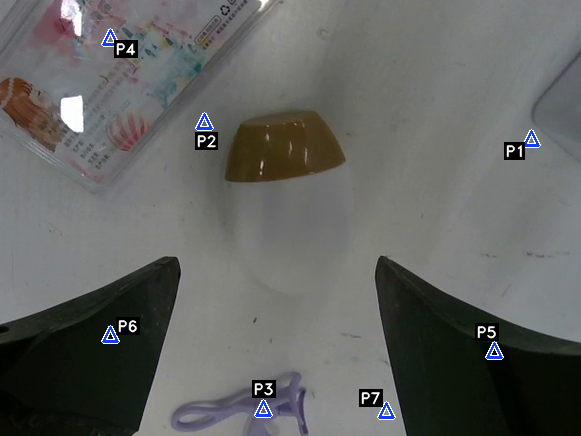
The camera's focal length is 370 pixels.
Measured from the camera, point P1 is 20.1 cm away.
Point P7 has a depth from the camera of 30.4 cm.
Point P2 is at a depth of 17.1 cm.
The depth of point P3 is 25.3 cm.
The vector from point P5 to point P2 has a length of 14.8 cm.
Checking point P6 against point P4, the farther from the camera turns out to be point P4.
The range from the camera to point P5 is 6.4 cm.
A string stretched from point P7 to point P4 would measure 31.8 cm.
